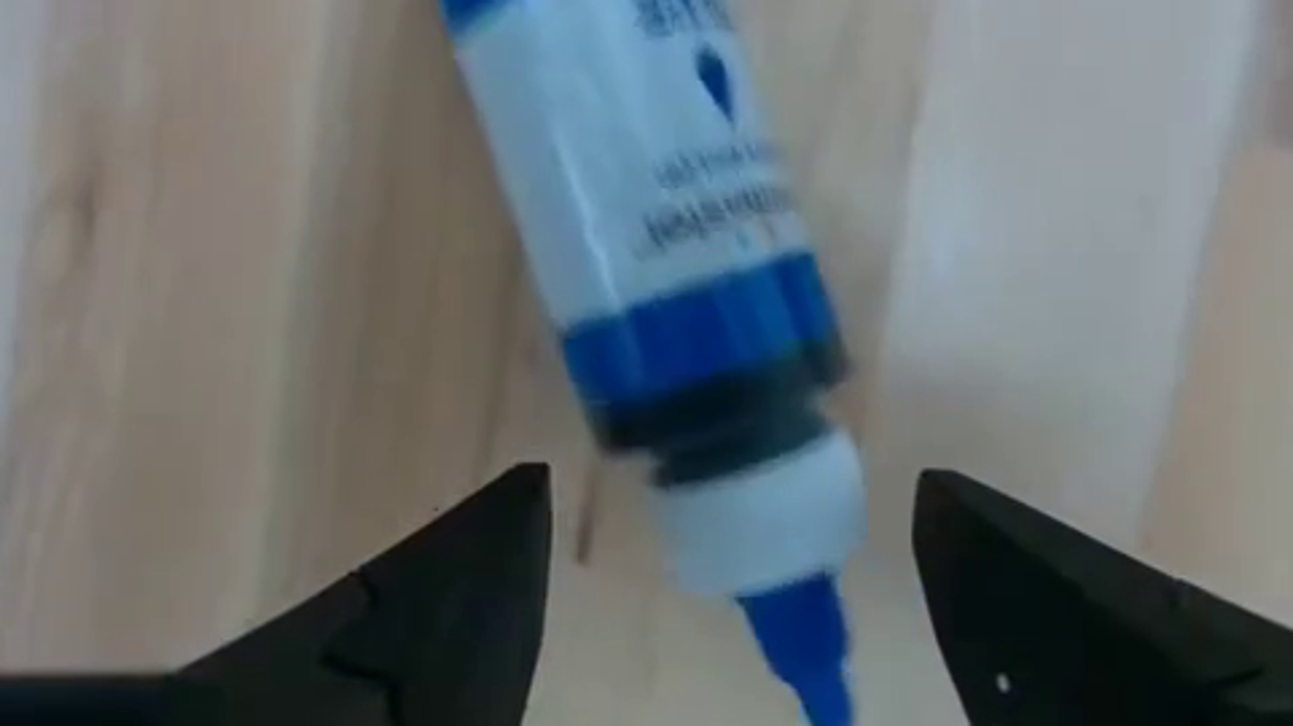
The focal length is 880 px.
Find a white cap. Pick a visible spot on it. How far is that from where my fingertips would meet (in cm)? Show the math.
Where the fingertips would meet: at (740, 503), depth ≈ 10.9 cm
White cap: at (756, 525), depth ≈ 9.8 cm
Ahead = object depth - fingertip depth = 9.8 - 10.9 = -1.1 cm
Right of the fingertips ≈ 0.1 cm
Down from the fingertips ≈ 0.1 cm
Distance = sqrt(ahead^2 + right^2 + down^2) = sqrt((-1.1)^2 + 0.1^2 + 0.1^2) = 1.1 cm
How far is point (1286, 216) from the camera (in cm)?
12.6
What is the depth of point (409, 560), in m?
0.08
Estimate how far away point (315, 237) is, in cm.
13.4
